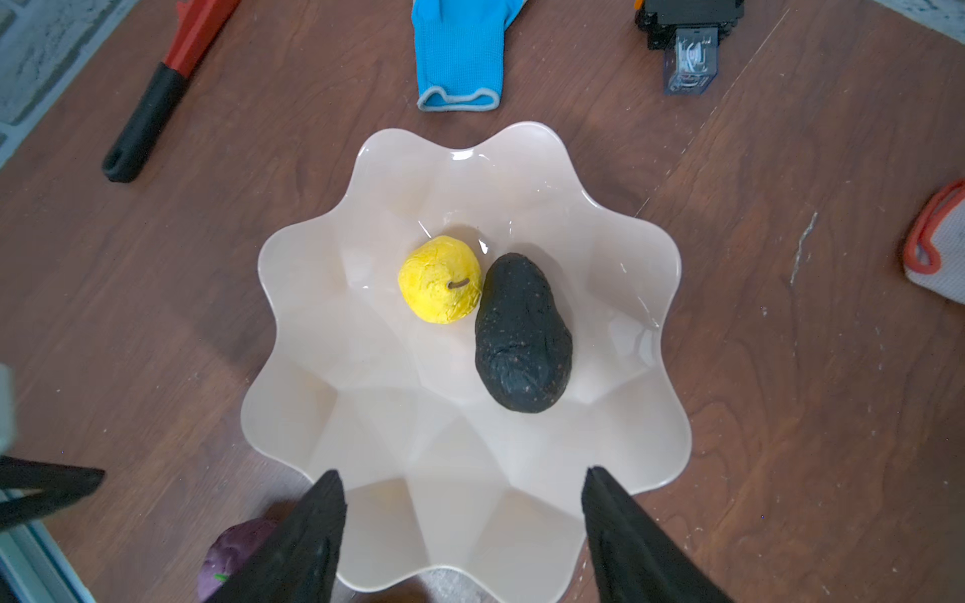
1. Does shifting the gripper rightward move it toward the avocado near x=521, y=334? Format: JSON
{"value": true}
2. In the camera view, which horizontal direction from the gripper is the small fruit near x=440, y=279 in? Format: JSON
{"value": "left"}
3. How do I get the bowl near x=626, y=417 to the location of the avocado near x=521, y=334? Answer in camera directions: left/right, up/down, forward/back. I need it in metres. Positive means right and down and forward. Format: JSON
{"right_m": -0.06, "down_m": -0.04, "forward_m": 0.00}
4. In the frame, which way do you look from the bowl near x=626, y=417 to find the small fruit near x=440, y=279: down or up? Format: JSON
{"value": "up"}
